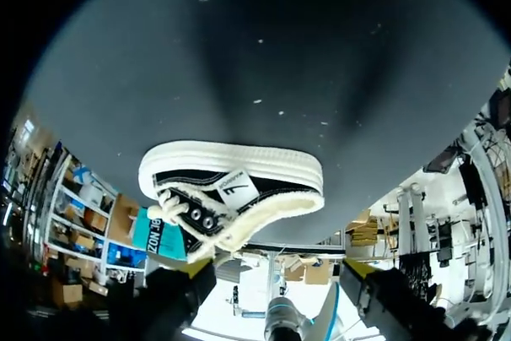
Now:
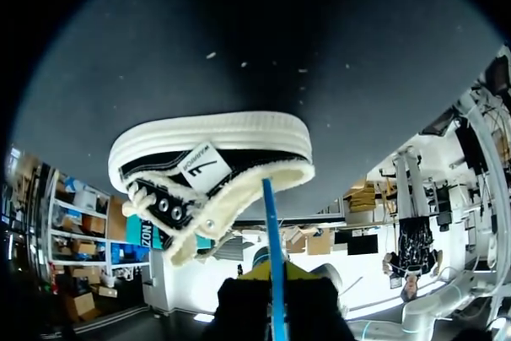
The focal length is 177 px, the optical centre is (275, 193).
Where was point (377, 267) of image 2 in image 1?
hidden
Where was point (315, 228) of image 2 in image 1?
[315, 258]
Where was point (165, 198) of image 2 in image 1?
[198, 209]
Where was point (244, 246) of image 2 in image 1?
[242, 269]
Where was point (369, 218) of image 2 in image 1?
[370, 252]
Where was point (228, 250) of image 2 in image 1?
[226, 271]
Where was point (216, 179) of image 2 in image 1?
[246, 199]
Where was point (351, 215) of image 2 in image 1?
[352, 249]
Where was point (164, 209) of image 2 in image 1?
[196, 218]
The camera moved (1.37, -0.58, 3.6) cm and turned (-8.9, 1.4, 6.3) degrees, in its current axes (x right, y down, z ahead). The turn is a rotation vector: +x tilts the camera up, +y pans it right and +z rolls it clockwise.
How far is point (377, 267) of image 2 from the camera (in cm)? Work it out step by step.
Match in image 1: hidden, so can't triangulate
Depth by eye: about 293.2 cm
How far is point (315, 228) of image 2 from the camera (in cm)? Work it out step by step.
Match in image 1: (315, 258)
Lens distortion: small
Without the rotation = (315, 258) rotated by (8.9, -1.4, -6.3) degrees = (314, 224)
Parallax in y = 224 - 228 = -4 px, too small to triangulate
Depth by eye: about 157.5 cm
